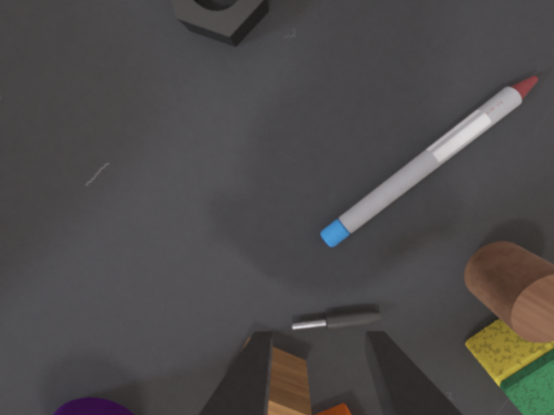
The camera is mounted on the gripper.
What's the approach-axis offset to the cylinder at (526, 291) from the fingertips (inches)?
0.3 in
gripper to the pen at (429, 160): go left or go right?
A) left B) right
B) right
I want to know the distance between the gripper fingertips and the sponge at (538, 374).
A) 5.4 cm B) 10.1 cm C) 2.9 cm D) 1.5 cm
B) 10.1 cm
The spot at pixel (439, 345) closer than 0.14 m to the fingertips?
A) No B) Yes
B) Yes
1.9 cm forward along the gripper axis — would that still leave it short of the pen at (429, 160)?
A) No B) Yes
B) Yes
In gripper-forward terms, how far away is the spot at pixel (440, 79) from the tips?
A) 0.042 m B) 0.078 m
A) 0.042 m
